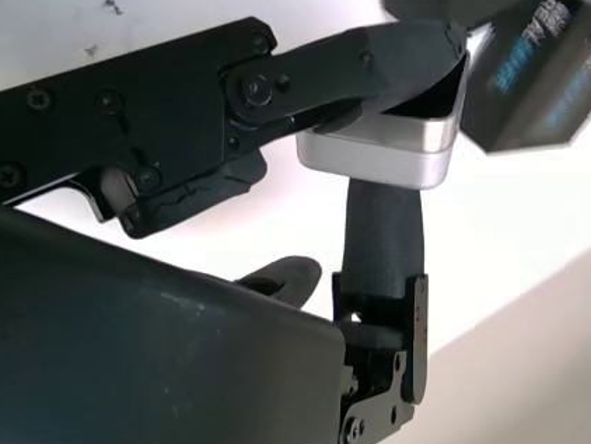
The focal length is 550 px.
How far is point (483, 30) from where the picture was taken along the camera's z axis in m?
0.278

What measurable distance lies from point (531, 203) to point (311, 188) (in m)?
0.298

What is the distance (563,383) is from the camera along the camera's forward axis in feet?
2.752

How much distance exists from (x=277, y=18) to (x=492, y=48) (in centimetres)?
13.1

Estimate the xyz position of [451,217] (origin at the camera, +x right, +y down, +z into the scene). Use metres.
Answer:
(0.127, -0.004, 0.445)

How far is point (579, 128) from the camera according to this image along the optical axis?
33.7cm

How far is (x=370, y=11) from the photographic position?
0.229m

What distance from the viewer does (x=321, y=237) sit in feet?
1.165

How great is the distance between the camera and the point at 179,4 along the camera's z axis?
0.186 m

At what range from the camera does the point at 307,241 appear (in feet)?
1.149

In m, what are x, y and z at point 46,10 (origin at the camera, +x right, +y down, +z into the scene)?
(-0.077, -0.065, 0.166)

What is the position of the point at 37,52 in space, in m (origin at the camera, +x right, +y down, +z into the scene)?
(-0.083, -0.055, 0.175)

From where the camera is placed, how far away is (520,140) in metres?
0.306

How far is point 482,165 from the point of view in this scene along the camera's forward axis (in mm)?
400
